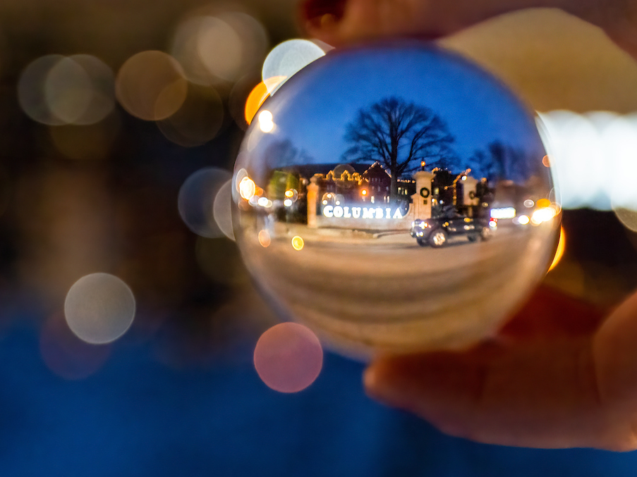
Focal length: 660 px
Tell me how wide the crystal ball @ (394, 200) is.
approximately 65 millimetres
Find the distance between the crystal ball @ (394, 200) and the camera.
approximately 123 millimetres
